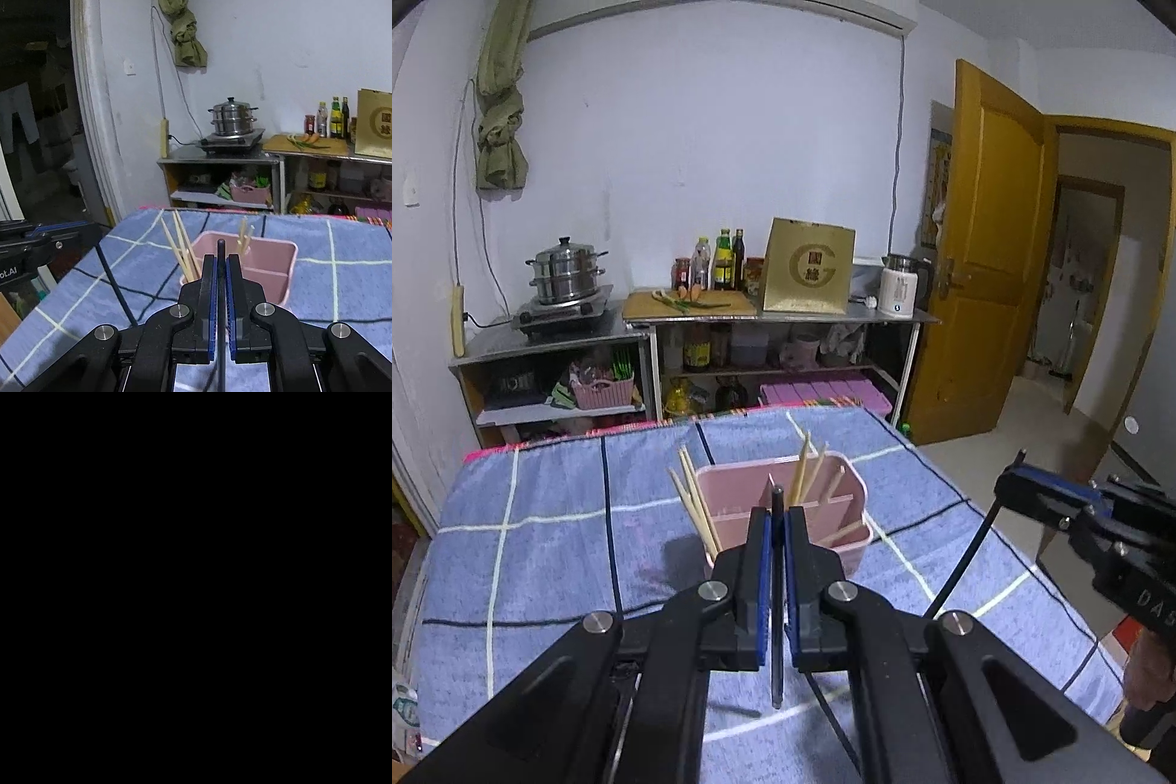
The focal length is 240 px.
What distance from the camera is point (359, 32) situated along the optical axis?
976mm

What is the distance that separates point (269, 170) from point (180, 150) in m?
0.62

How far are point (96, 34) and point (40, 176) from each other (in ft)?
8.86

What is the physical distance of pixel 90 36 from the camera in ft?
3.28

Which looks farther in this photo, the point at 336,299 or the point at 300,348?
the point at 336,299

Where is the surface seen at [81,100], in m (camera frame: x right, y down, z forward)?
(-0.670, -0.545, 1.213)

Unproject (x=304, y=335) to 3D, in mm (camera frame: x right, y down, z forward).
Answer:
(33, 44, 62)

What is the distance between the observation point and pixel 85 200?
84.39 inches

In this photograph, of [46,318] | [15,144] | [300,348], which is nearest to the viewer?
[300,348]

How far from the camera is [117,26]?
1.06 meters

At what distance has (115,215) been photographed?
1455mm

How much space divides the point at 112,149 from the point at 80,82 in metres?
0.45

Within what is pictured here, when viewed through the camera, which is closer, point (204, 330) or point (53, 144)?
point (204, 330)

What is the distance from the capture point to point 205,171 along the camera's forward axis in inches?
61.75

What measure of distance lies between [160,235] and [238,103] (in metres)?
1.00

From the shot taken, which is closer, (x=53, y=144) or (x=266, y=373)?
(x=266, y=373)

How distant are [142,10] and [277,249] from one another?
1557mm

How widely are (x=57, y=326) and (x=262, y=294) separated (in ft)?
1.60

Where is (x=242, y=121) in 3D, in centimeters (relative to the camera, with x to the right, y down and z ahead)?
(26.5, -43.5, 134.5)

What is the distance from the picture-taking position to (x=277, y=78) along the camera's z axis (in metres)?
1.40

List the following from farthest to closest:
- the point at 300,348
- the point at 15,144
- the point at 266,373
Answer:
the point at 15,144 → the point at 266,373 → the point at 300,348

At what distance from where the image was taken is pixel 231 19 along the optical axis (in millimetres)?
1352

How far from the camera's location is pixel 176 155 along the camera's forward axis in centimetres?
151.8
